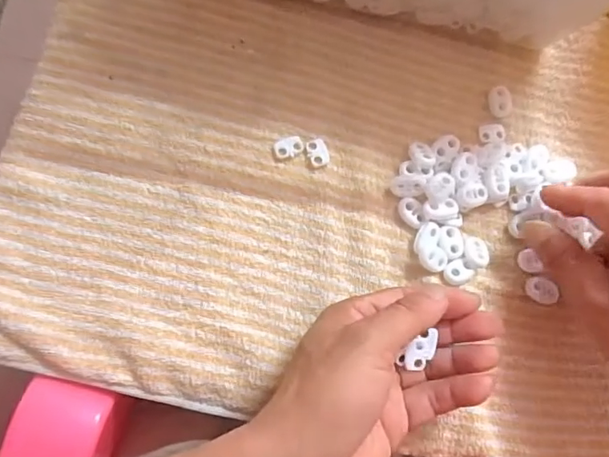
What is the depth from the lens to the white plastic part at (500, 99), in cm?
35.6
